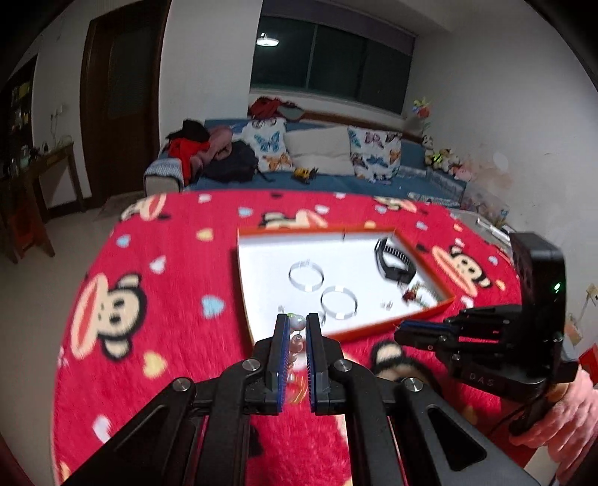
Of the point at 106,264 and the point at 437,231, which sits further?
the point at 437,231

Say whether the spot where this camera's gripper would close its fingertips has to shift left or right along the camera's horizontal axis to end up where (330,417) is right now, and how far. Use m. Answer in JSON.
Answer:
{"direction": "right", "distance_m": 0.030}

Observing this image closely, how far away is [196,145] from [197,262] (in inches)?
49.40

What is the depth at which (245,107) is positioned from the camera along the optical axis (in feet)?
5.292

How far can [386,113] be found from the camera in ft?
7.732

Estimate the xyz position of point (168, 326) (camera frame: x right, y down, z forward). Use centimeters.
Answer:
(-15.4, 7.8, 23.0)

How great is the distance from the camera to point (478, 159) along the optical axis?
156.9 cm

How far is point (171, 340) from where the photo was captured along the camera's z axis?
0.217 metres

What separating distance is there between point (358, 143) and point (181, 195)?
173.3 cm

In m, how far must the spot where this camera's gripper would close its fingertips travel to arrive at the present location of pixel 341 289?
0.192

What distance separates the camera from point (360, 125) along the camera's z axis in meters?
2.155

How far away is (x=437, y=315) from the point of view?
0.986 ft

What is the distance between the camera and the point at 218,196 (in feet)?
1.606

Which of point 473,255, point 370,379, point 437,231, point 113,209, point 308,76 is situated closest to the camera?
point 370,379

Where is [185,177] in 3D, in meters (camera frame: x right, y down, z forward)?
(-0.678, -0.492, 1.180)

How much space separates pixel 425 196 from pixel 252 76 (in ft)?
7.066

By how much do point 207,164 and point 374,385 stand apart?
5.013ft

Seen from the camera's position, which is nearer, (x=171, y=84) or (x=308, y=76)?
(x=171, y=84)

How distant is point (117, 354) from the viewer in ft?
0.602

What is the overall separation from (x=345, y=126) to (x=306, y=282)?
1876mm

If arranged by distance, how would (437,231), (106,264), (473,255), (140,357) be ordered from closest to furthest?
(140,357)
(106,264)
(473,255)
(437,231)

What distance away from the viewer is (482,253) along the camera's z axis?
0.465 m

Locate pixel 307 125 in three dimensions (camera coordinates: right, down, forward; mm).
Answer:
(61, -1133, 1706)

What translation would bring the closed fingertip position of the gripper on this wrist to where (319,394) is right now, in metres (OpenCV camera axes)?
(0.007, 0.012, -0.060)

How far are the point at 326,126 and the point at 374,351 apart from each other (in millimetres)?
1976

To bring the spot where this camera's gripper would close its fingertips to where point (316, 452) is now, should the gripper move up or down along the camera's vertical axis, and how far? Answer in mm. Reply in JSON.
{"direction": "down", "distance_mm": 137}
